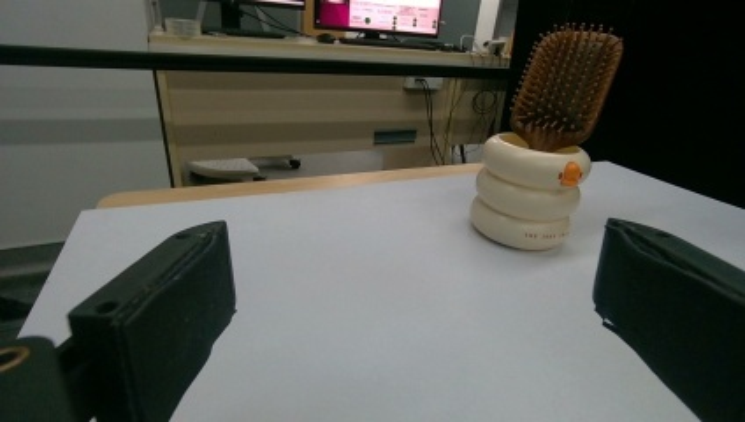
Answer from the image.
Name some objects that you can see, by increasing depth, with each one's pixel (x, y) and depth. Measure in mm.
1. brown hair brush: [566, 80]; 374 mm
2. black keyboard: [231, 32]; 1422 mm
3. black keyboard: [357, 41]; 1714 mm

